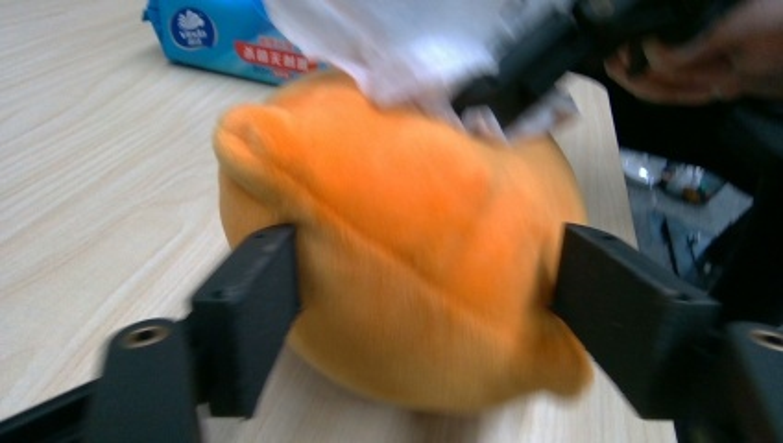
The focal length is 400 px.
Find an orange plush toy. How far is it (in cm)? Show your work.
Position in the image: (427, 209)
Edge pixels: (397, 108), (408, 407)
Apparent span = √((408 − 397)² + (407 − 108)²) = 299 px
Real span ≈ 7.6 cm
Distance = focal length × real span ÷ apparent span = 400 × 7.6 ÷ 299 = 10.2 cm
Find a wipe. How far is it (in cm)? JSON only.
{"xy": [412, 47], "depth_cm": 10.7}
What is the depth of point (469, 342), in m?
0.087
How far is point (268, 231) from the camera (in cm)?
8.6
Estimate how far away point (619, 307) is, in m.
0.077
